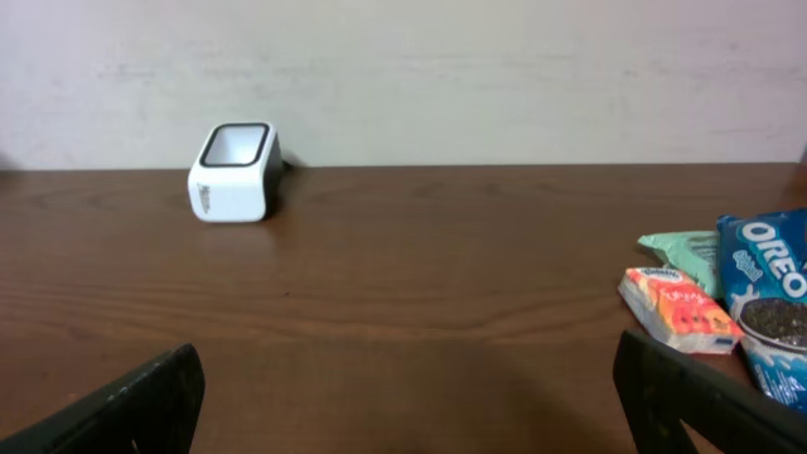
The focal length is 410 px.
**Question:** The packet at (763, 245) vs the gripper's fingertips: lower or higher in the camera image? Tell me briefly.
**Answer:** In the camera image, the packet at (763, 245) appears higher than the gripper's fingertips.

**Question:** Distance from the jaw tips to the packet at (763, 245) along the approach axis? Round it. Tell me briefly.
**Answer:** 23 centimeters along the approach axis.

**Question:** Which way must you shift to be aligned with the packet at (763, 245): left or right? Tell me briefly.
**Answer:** From what I can see, right.

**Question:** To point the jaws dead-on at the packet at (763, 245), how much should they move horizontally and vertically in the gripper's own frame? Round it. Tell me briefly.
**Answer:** Move 30 centimeters right and 8 centimeters down.

